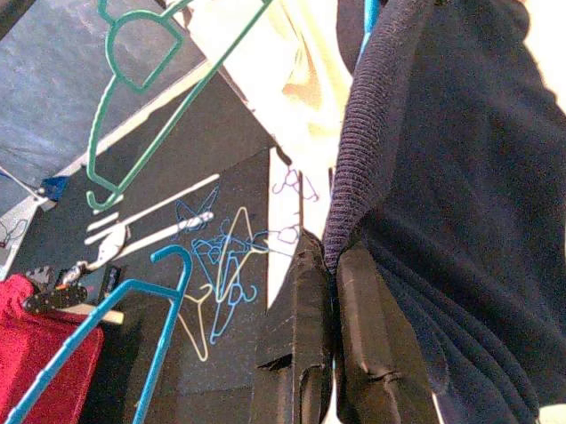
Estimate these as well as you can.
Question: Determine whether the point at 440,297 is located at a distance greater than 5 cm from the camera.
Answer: Yes.

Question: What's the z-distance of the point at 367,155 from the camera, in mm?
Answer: I'd say 86 mm.

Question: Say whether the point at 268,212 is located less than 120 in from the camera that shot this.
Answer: Yes.

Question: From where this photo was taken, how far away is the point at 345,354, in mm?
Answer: It's roughly 61 mm from the lens.

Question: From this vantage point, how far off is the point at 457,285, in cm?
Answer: Roughly 12.9 cm.

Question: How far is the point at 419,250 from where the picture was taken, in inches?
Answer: Somewhere near 5.0 in.

